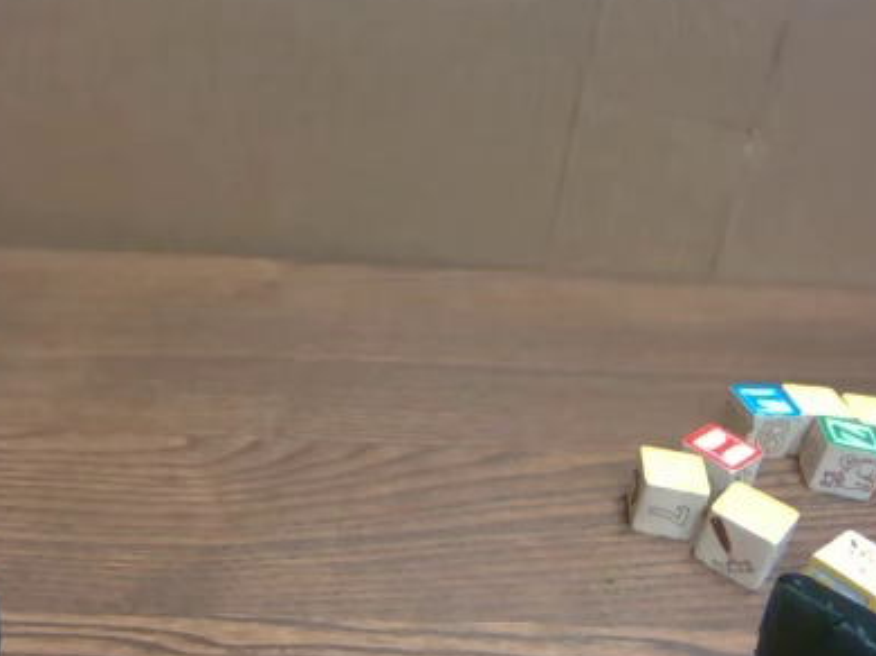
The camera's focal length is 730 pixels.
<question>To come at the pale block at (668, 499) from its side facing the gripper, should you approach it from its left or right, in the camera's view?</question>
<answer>left</answer>
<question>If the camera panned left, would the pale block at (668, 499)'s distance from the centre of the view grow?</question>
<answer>yes</answer>
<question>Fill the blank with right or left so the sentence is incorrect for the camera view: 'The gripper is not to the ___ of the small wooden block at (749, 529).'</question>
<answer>left</answer>
